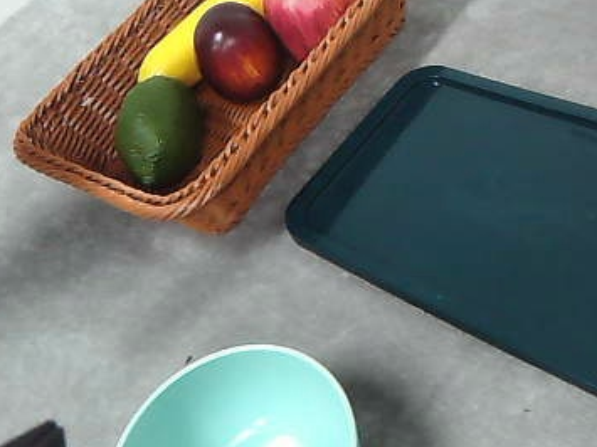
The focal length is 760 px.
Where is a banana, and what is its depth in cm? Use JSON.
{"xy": [170, 57], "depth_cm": 55.4}
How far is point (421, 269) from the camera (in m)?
0.43
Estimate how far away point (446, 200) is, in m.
0.46
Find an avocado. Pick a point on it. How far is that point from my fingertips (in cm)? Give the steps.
Where the fingertips would meet: at (349, 443), depth ≈ 12.3 cm
Avocado: at (158, 125), depth ≈ 50.5 cm
Ahead = object depth − fingertip depth = 50.5 − 12.3 = 38.2 cm
Right of the fingertips ≈ -12.3 cm
Down from the fingertips ≈ -12.0 cm
Straight-line distance = √(ahead² + right² + down²) = √(38.2² + (-12.3)² + (-12.0)²) = 41.9 cm
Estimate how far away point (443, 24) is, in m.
0.56
